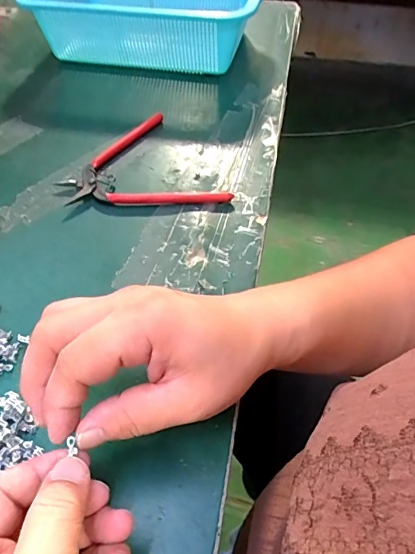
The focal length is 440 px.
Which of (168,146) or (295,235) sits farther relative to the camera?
(295,235)

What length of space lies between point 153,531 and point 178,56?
0.462 metres

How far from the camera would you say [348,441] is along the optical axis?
6.99 inches

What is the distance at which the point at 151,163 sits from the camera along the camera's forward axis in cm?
40.7

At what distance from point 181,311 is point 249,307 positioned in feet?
0.149

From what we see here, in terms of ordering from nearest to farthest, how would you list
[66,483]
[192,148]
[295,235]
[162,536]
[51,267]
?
[66,483] < [162,536] < [51,267] < [192,148] < [295,235]

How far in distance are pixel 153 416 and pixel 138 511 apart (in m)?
0.066

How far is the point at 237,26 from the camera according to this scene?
45.4cm

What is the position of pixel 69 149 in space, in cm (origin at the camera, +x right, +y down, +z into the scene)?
(-13.3, -12.1, 41.8)

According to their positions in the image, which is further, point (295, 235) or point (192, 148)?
point (295, 235)

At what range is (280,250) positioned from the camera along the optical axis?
4.433 ft

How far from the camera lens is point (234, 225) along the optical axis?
1.164 feet

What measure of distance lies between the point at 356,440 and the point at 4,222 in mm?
310

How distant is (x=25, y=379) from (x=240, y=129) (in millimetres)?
334

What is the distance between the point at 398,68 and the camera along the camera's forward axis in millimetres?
2186

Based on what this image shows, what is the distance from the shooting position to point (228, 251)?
1.107ft

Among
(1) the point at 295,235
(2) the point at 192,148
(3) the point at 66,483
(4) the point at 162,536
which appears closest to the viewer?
(3) the point at 66,483

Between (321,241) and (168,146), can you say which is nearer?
(168,146)

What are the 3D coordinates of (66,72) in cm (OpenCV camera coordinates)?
(-16.5, -23.8, 51.6)

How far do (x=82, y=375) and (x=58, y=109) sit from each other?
0.379 meters

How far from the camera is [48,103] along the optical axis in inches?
18.77

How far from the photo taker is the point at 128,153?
0.417 meters

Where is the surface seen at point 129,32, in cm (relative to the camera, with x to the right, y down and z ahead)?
(-8.5, -26.1, 47.9)
